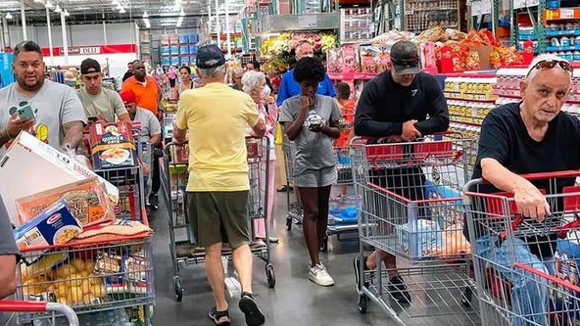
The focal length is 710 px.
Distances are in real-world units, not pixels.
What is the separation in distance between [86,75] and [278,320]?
318cm

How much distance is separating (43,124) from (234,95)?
1183 mm

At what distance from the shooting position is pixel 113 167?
3920 millimetres

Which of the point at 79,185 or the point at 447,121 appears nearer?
the point at 79,185

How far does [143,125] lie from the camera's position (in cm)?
789

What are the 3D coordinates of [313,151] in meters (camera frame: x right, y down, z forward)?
(0.17, -0.09, 5.35)

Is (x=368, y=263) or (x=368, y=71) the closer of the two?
(x=368, y=263)

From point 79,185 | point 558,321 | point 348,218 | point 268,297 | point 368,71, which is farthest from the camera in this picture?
point 368,71

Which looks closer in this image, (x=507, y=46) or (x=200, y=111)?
(x=200, y=111)

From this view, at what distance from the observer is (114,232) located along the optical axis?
9.98 feet

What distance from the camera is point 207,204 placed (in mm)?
4490

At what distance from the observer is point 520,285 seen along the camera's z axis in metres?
2.65

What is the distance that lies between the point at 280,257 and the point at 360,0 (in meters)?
6.75

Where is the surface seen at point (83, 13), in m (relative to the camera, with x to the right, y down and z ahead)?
(-13.28, -9.66, 45.00)

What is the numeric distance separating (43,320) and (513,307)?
216cm

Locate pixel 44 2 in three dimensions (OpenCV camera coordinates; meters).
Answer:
(-12.20, -7.99, 34.64)

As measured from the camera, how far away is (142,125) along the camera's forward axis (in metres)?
7.78

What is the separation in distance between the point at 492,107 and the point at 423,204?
2219mm

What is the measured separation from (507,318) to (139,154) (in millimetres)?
2616

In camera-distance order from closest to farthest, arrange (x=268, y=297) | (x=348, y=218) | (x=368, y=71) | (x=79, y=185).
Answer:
(x=79, y=185) < (x=268, y=297) < (x=348, y=218) < (x=368, y=71)

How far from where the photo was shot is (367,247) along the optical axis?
6236 millimetres

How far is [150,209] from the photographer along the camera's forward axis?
8.74 meters

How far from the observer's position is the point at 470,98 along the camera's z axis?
6.23 metres
